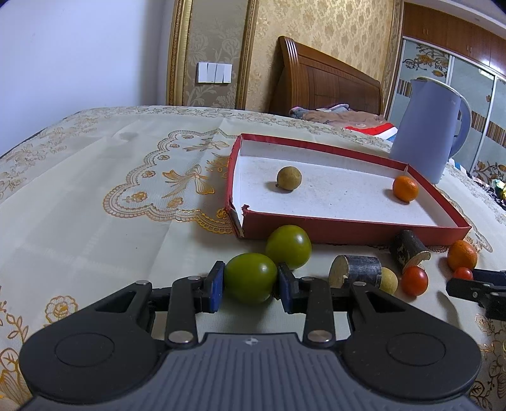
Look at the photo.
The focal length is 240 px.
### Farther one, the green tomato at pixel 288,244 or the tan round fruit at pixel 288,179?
The tan round fruit lies farther out.

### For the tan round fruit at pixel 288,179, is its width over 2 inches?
no

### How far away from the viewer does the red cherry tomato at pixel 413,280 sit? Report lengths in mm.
Roughly 161 millimeters from the viewpoint.

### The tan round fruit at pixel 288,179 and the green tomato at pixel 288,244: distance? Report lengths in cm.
My estimate is 12.7 centimeters.

